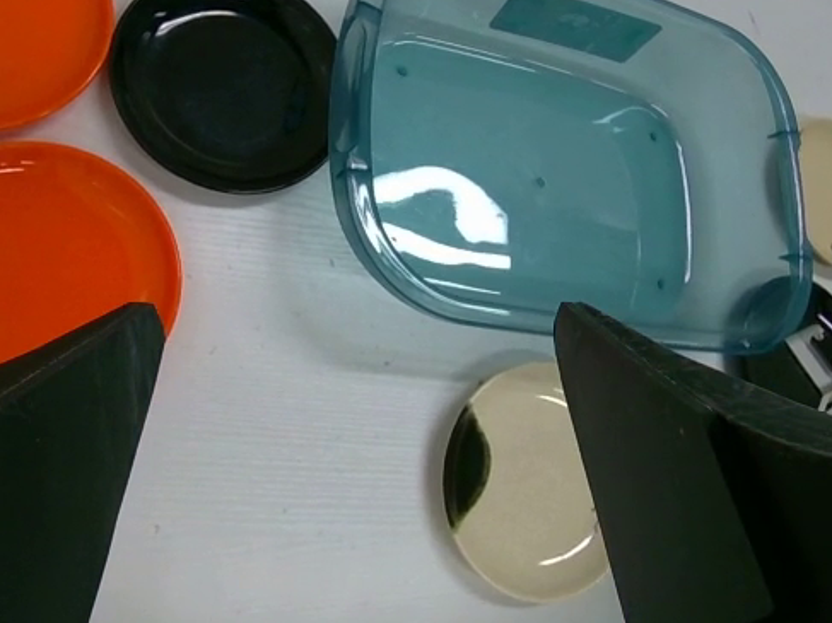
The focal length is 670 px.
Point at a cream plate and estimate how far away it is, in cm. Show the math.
Position in the image: (518, 499)
Edges: (486, 382), (545, 602)
Size in pixels = sqrt((545 - 486)^2 + (602 - 382)^2) = 228 px
True size: about 14.8 cm
Depth = focal length * true size / size in pixels = 670 * 14.8 / 228 = 43.5 cm
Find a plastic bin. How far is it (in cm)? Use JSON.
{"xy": [552, 135], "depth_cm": 52.1}
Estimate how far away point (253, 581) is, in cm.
37.3
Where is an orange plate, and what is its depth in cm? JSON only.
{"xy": [12, 243], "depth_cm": 35.8}
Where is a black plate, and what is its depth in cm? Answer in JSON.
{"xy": [222, 58], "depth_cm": 42.3}
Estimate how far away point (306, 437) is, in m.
0.40
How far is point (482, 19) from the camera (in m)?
0.48
